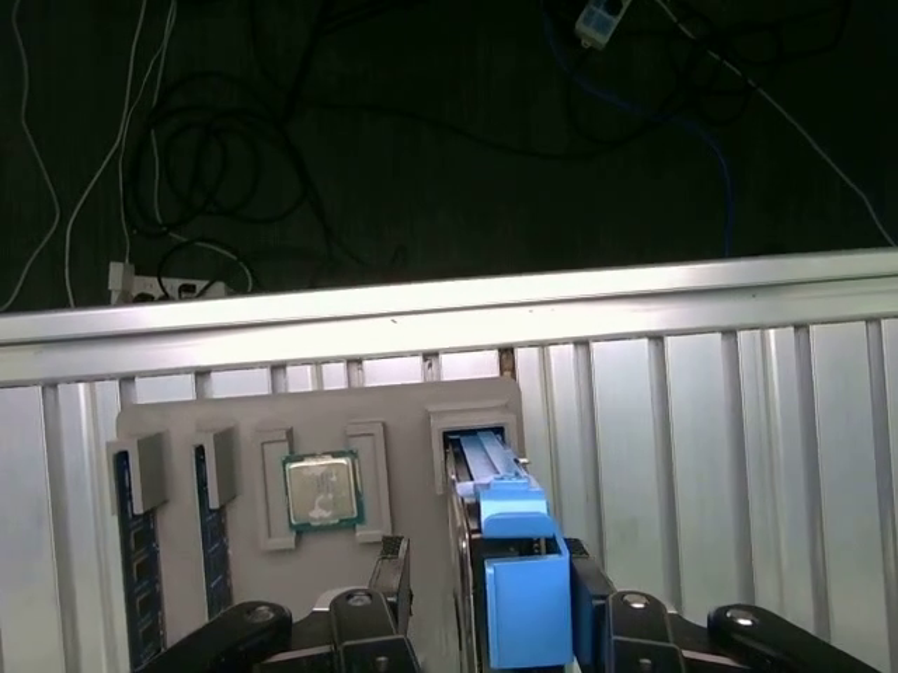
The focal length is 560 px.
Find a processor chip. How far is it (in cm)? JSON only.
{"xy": [323, 483], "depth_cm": 26.8}
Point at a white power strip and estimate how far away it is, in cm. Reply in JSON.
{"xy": [129, 288], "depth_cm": 109.3}
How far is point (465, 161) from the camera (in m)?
1.114
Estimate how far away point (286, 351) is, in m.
0.289
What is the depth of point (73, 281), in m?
1.113
